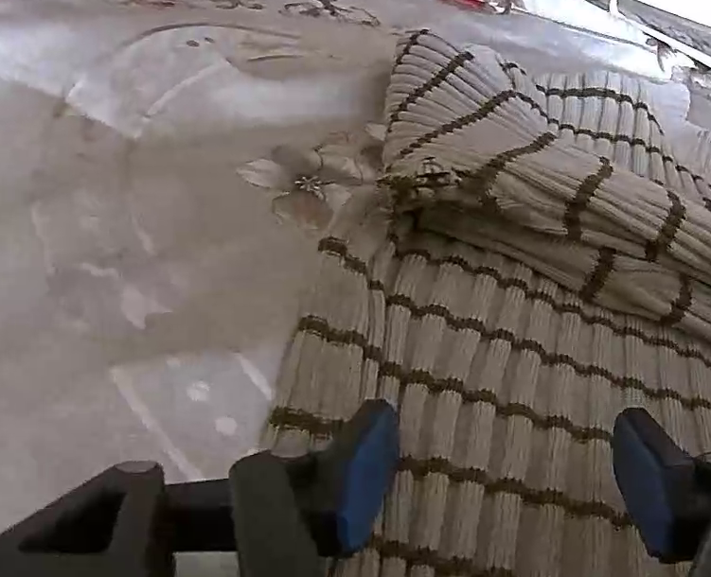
the flowered bedspread @ [27, 169] further from lens than the surface at [697, 158]
Write 1 for yes and 0 for no. 0
How far into the scene is the surface at [682, 399], counting from the camera? Roughly is fine. around 191 millimetres
hey which is further back, the surface at [680, 268] or the surface at [504, 497] the surface at [680, 268]
If you measured straight from the surface at [117, 377] to the flowered bedspread @ [27, 169] with a ruler, what would you get? Roughly is fine. around 91 millimetres
Compared with the surface at [117, 377], is the surface at [427, 220] closer to the camera? Write 1 for yes and 0 for no. 0
